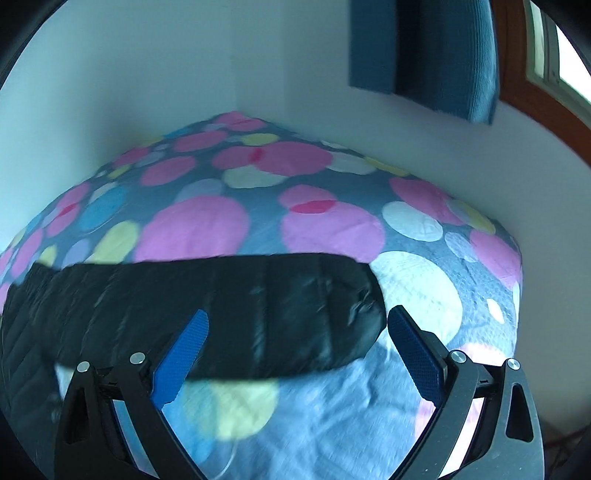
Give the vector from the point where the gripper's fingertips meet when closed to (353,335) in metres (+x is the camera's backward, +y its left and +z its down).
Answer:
(-0.028, -0.040, 0.029)

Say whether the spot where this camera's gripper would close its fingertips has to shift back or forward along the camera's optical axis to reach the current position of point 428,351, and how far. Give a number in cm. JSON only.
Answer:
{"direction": "back", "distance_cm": 6.0}

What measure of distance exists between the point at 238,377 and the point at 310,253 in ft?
0.413

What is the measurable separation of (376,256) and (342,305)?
0.262 feet

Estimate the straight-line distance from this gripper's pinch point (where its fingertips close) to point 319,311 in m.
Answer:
0.045

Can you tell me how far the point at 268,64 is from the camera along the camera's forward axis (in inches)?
20.42

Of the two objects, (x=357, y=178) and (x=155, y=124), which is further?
(x=155, y=124)

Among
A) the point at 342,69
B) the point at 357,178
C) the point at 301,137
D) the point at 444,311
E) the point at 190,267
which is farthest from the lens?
the point at 301,137

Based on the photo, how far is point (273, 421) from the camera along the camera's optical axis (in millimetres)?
121

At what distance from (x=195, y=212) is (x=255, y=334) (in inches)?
8.41

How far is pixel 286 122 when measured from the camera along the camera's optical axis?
601 mm

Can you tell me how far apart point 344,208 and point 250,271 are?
0.502 ft

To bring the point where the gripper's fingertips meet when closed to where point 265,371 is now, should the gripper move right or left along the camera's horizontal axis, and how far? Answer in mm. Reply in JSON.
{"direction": "left", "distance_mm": 25}

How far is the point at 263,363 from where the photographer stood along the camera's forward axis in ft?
0.482

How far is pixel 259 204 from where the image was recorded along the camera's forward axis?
0.991 ft

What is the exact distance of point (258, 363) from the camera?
0.482 ft

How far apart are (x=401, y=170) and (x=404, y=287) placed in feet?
0.981

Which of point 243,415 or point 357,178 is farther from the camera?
point 357,178

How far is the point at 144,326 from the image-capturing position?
16.0cm

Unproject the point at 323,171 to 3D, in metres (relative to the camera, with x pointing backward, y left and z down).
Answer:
(-0.368, -0.040, -0.128)

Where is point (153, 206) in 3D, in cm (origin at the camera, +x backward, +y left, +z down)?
(-31.6, 24.0, -6.7)

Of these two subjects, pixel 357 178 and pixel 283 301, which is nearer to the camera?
pixel 283 301

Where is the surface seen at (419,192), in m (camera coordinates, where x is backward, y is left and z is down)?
(-0.326, -0.196, -0.090)

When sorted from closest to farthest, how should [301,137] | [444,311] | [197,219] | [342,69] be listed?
[444,311] < [197,219] < [342,69] < [301,137]

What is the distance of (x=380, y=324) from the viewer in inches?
6.44

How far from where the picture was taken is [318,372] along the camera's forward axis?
14.7 cm

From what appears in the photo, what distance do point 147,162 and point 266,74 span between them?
1.433ft
